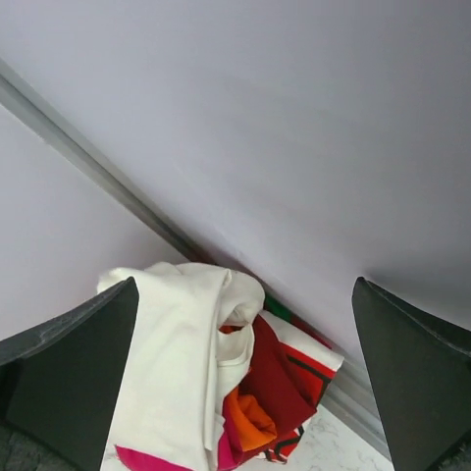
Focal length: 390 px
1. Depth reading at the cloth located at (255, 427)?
about 41.5 cm
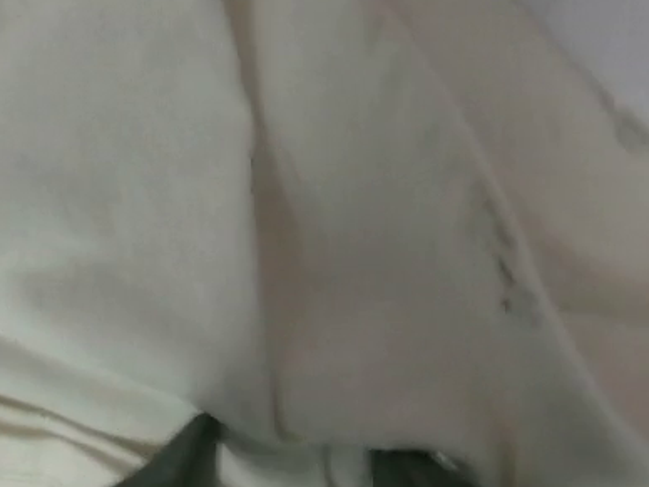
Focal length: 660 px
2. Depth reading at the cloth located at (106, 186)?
about 14.0 cm
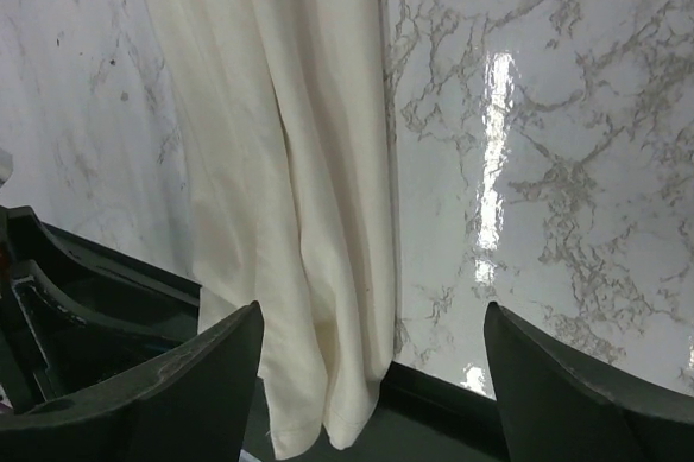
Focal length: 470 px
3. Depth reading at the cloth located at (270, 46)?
about 22.0 cm
